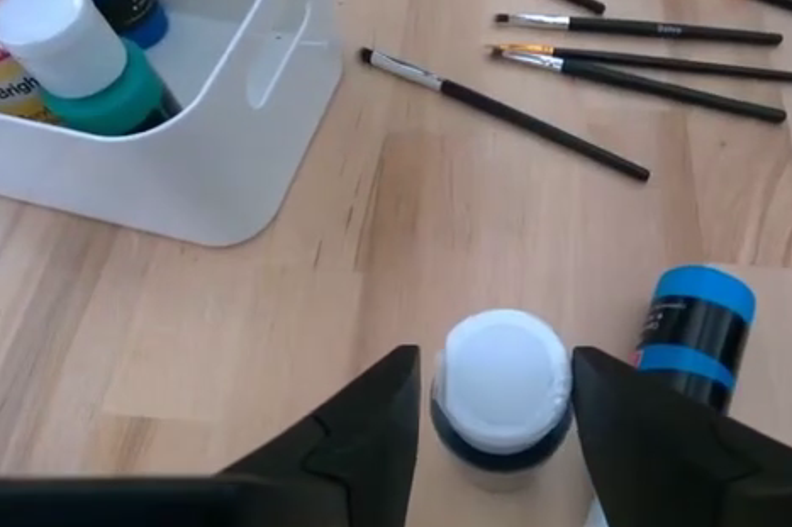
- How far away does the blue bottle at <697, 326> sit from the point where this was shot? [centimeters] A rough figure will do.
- 18 cm
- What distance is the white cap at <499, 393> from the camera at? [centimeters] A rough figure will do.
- 10 cm
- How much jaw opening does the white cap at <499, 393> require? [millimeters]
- 25 mm
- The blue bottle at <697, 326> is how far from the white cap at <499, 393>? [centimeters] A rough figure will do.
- 10 cm
